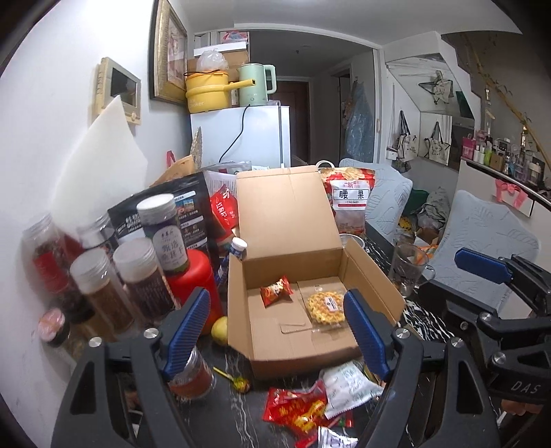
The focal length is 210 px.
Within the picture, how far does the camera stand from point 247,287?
48.0 cm

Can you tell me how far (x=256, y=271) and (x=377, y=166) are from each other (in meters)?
0.75

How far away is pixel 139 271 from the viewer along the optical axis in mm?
215

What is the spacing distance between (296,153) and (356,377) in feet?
13.03

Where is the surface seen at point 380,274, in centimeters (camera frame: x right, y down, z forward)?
(18.9, 7.4, 34.2)

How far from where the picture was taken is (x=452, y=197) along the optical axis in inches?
61.29

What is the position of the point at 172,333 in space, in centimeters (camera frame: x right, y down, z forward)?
(-4.2, 4.1, 7.3)

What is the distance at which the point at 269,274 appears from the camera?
1.555 feet

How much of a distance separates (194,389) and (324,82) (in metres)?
3.84

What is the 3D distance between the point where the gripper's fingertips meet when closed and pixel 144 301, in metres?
0.20

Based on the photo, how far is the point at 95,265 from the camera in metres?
0.18

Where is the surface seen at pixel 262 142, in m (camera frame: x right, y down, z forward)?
(-0.059, -0.467, 1.025)

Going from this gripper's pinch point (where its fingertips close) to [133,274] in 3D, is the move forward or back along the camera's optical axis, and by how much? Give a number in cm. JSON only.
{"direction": "forward", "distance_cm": 8.0}

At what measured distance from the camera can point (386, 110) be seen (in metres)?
1.60

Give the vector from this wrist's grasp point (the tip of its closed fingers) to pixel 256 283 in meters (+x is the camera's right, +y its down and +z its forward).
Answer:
(-0.041, 0.081, 0.349)

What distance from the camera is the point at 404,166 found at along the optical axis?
188.5 cm

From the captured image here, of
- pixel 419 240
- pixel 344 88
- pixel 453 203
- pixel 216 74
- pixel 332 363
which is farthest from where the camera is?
pixel 344 88

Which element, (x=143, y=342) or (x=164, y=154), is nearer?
(x=143, y=342)

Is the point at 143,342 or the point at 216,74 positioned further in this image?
the point at 216,74

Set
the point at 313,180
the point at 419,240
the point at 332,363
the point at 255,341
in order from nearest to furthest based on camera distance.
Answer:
1. the point at 332,363
2. the point at 255,341
3. the point at 313,180
4. the point at 419,240

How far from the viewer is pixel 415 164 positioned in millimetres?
1914

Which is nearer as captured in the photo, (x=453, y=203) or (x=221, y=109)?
(x=453, y=203)

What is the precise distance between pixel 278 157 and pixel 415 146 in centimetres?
176.5

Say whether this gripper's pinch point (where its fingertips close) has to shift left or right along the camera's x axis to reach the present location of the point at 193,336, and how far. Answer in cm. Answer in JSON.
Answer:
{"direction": "left", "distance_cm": 3.8}

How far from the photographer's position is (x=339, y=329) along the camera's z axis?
374 millimetres

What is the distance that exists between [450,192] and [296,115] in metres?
2.91

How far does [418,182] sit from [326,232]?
2241mm
